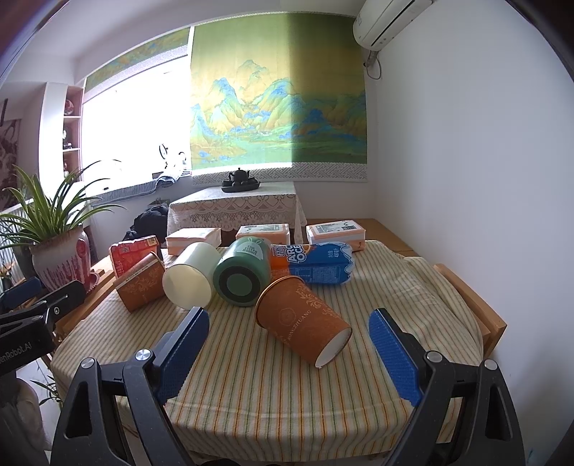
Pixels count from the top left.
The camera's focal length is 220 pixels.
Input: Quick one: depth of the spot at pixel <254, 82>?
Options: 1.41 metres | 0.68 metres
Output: 1.41 metres
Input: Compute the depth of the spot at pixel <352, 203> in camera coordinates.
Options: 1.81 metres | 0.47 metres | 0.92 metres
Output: 1.81 metres
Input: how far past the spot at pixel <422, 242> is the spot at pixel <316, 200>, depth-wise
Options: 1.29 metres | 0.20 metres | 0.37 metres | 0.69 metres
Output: 0.69 metres
